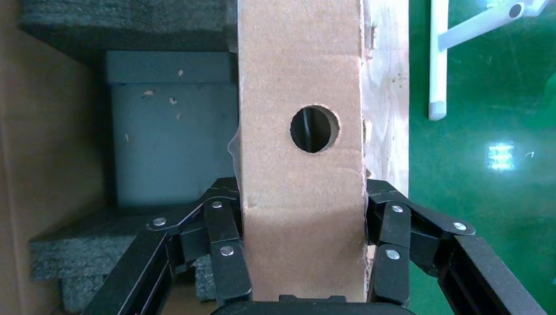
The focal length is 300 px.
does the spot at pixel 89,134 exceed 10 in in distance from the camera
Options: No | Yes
Yes
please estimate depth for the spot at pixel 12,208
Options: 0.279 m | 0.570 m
0.279 m
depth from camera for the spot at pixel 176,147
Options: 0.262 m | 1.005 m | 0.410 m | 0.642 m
0.410 m
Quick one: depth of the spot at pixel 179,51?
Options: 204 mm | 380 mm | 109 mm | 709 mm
380 mm
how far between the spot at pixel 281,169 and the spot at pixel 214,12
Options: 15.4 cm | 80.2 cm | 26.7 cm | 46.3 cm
26.7 cm
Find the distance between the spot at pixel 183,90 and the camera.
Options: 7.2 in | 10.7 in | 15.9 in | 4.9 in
15.9 in
